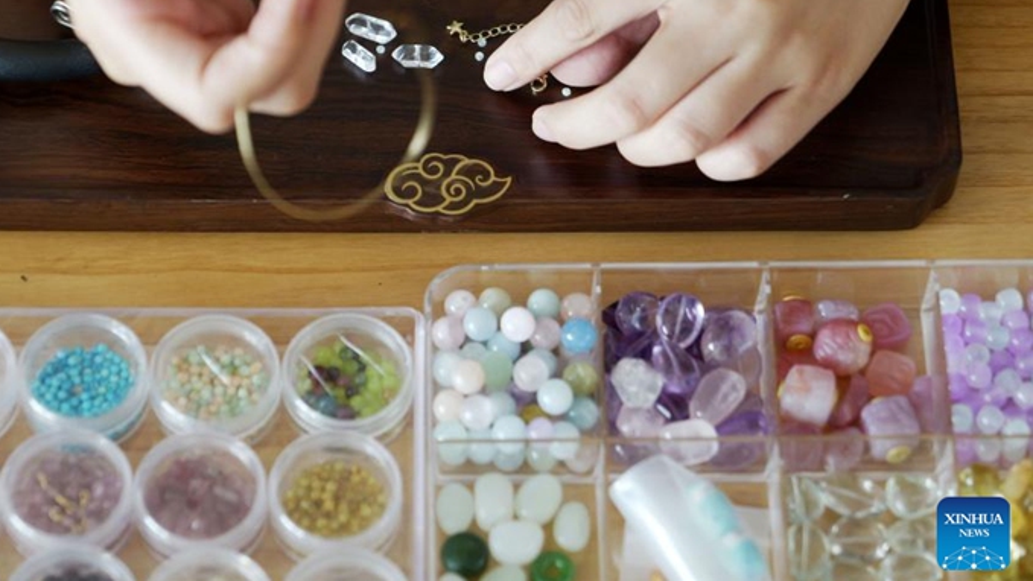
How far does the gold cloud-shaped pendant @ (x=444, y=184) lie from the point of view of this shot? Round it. 72 cm or so.
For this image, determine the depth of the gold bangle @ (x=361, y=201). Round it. Maybe 72 cm.
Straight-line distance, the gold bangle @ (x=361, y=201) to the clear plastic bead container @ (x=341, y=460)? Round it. About 8 cm apart.
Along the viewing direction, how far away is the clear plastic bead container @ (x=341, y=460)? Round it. That's 70 cm.
